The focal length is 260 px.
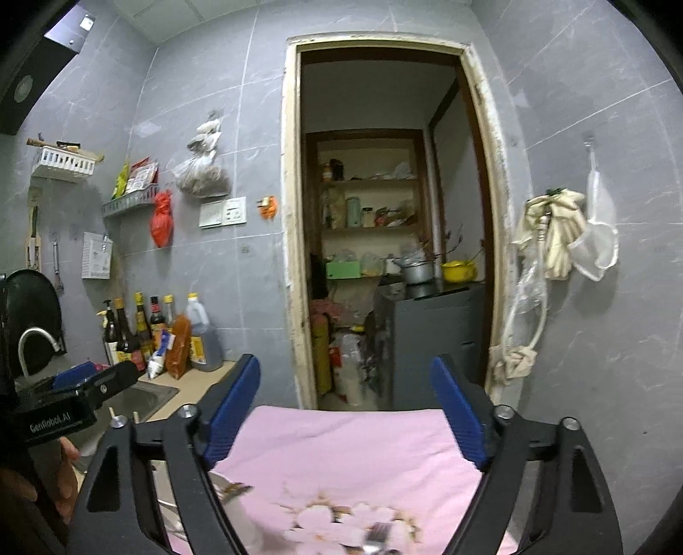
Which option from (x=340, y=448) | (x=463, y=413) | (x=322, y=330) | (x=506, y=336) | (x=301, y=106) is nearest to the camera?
(x=463, y=413)

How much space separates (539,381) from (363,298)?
1.533m

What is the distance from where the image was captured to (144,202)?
67.7 centimetres

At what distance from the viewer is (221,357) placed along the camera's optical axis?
776 mm

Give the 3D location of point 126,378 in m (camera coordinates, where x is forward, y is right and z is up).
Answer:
(0.130, -0.153, -0.064)

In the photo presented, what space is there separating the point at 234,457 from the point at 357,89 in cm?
226.6

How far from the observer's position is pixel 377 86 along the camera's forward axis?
1.553 metres

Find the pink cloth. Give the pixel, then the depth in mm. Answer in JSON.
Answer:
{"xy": [350, 448], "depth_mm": 420}

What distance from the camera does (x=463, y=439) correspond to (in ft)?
0.257

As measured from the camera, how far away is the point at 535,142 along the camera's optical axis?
0.598 m

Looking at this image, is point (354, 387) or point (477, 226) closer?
point (477, 226)

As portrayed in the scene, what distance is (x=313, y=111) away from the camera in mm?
1804

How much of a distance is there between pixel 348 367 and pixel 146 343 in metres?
1.287

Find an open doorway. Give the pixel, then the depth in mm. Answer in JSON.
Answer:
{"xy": [384, 213], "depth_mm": 2027}

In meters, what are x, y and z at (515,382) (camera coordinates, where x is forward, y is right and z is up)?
(0.787, 0.647, -0.354)

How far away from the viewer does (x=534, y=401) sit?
692 millimetres

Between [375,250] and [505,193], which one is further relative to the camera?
[375,250]

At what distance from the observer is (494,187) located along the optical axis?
0.754m

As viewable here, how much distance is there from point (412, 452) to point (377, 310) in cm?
111.8
